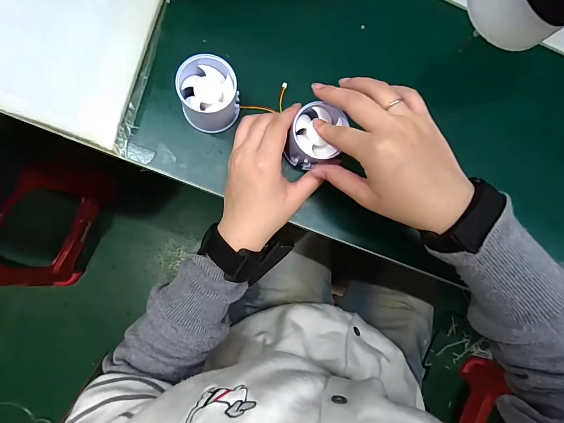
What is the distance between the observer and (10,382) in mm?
997

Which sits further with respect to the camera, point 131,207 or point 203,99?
point 131,207

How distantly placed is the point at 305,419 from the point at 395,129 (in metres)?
0.22

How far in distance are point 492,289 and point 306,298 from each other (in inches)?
12.74

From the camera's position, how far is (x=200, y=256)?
0.30 m

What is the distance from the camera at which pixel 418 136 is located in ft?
0.78

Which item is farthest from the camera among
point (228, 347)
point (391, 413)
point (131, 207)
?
point (131, 207)

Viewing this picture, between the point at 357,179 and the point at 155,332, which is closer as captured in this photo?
the point at 357,179

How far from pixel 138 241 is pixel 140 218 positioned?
7.9 cm

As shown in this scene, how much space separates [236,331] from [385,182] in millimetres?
332

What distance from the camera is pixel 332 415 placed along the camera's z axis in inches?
9.93

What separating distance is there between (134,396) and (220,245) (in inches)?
5.66

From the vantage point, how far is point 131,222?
1037mm

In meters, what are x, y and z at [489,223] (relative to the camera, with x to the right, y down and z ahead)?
(0.142, 0.008, 0.228)

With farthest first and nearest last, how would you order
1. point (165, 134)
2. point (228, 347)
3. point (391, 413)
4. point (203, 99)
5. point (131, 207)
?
1. point (131, 207)
2. point (228, 347)
3. point (165, 134)
4. point (203, 99)
5. point (391, 413)

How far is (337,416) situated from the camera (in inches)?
9.89

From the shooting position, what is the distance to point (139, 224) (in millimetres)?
1048

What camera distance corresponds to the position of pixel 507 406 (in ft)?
0.89

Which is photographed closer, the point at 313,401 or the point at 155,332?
the point at 313,401

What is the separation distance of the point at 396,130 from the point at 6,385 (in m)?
1.31

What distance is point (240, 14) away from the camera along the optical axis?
0.34m

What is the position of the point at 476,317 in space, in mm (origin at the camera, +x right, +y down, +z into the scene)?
(168, 91, 287)

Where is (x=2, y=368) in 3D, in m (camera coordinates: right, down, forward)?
(-0.836, 0.470, 0.993)
